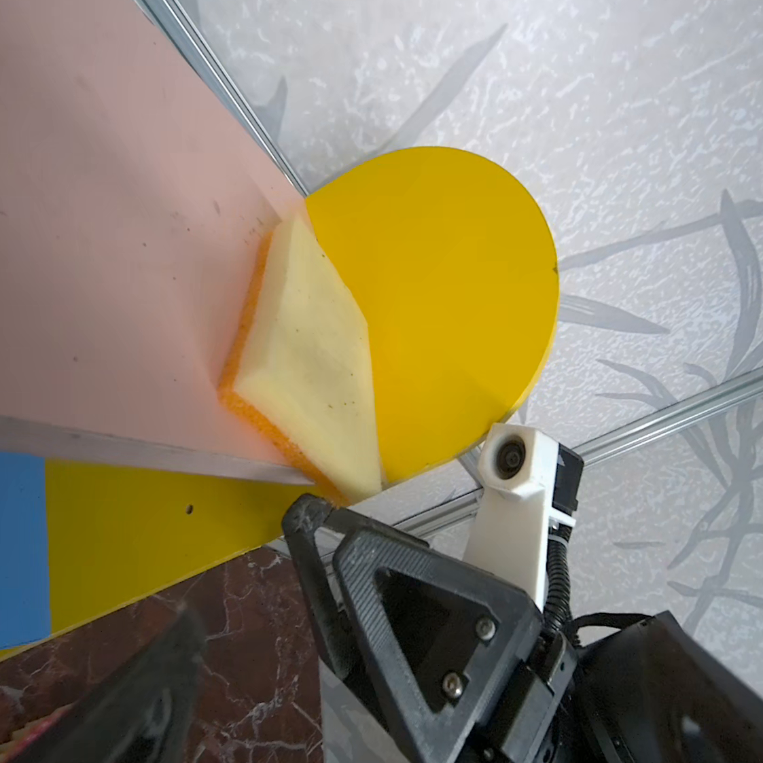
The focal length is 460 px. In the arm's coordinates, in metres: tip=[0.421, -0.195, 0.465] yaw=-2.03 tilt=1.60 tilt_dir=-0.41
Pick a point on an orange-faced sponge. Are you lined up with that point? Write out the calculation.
Orange-faced sponge: at (296, 374)
Where the gripper would land if it went straight down: (226, 725)
Error right in the image ≈ -0.039 m, after correcting for the viewing angle (in raw pixels, the point is right of the landing spot)
Error up in the image ≈ 0.086 m
Image right, in the arm's axes = (cos(yaw), sin(yaw)) = (cos(-2.03), sin(-2.03)) = (-0.443, -0.896)
Image up, in the arm's axes = (-sin(yaw), cos(yaw)) = (0.896, -0.443)
Move = error right × image right + error up × image up = -0.039 × (-0.443, -0.896) + 0.086 × (0.896, -0.443) = (0.094, -0.003) m
New position = tip + move = (0.421, -0.195) + (0.094, -0.003) = (0.515, -0.198) m
Length of the move = √(0.094² + (-0.003)²) = 0.094 m
Lined up (within 0.02 m)? 0.094 ≥ 0.02, so no
